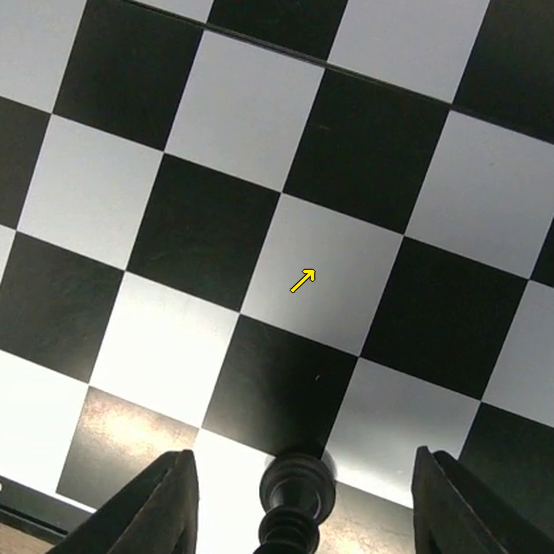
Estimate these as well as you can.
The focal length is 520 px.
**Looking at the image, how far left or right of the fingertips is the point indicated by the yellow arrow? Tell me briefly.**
Something like 0.2 cm to the right.

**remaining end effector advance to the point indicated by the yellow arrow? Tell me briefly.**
4.6 cm or so.

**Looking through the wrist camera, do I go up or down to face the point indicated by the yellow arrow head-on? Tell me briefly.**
Up, toward the point indicated by the yellow arrow.

